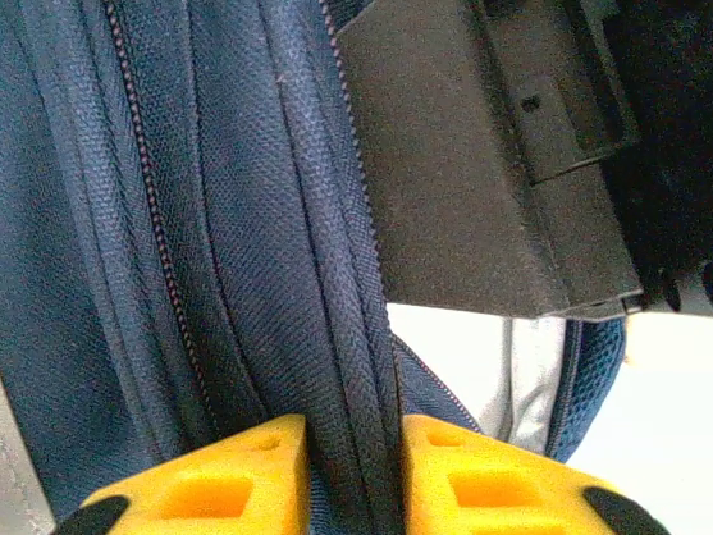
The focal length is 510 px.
Input: Depth estimate for the bag near (218, 202), please. I need it in inches. Use a full sentence.
Output: From where the picture was taken, the bag near (218, 202) is about 3.6 in away.
Input: Please report the distance between the lens and the spot at (146, 392). I need it in inches. Use a full sentence.
Output: The estimated depth of the spot at (146, 392) from the camera is 3.7 in.
Input: Please tell me the depth of the spot at (16, 487) as seen from the camera. I need it in inches. Use a full sentence.
Output: By my estimate, the spot at (16, 487) is 4.5 in from the camera.
Input: The spot at (480, 286): less than 1 in from camera?
Output: no
Input: Depth to the spot at (225, 268), please. I need it in inches. Use a full sentence.
Output: The depth of the spot at (225, 268) is 3.7 in.
